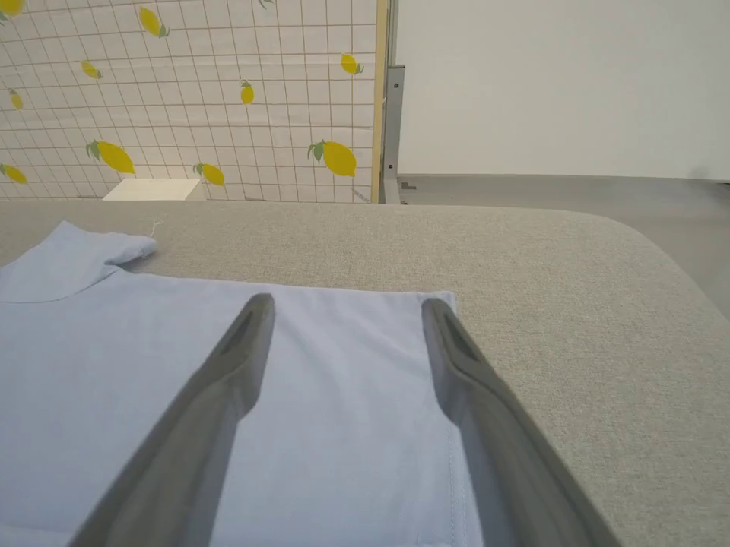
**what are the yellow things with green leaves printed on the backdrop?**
lemons

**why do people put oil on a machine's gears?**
oil cuts friction so the gears run smoothly and wear out more slowly.

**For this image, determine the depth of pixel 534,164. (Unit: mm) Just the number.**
1107

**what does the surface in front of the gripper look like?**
it's a flat, grey-beige, fabric-like surface with a rounded corner.

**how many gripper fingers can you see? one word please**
two

